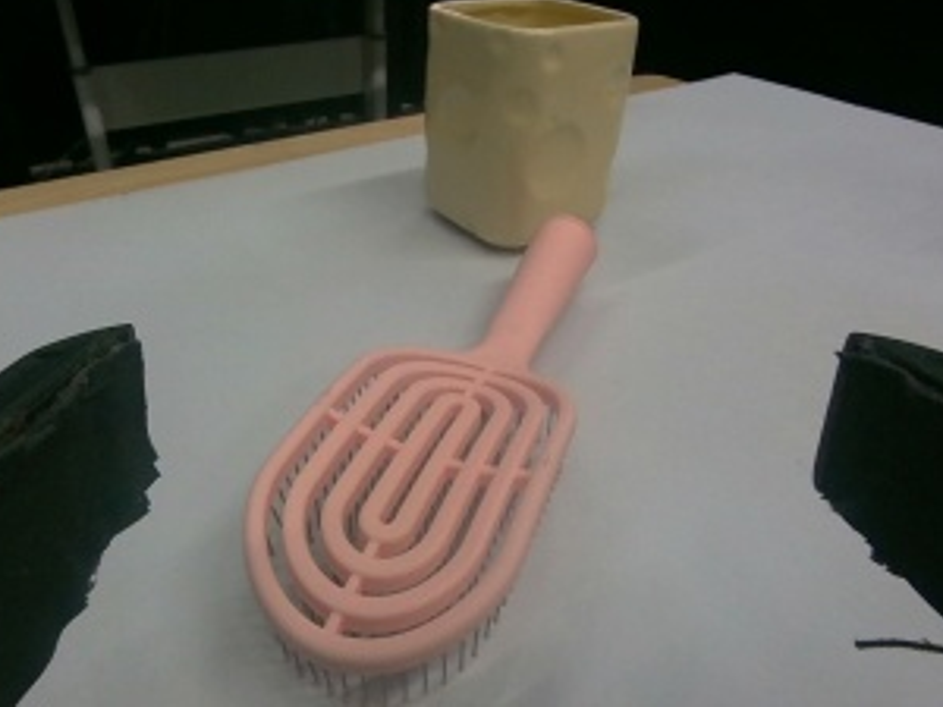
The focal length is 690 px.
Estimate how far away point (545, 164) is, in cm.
33.3
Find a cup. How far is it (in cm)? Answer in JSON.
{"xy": [532, 54], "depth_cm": 30.0}
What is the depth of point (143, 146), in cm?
170.8
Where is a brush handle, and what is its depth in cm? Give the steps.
Position in the image: (554, 262)
Edges: (513, 279), (562, 307)
Apparent size = sqrt((562 - 513)^2 + (307 - 279)^2) = 56 px
True size: about 2.3 cm
Distance from the camera = focal length * true size / apparent size = 690 * 2.3 / 56 = 28.3 cm
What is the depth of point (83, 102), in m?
1.56
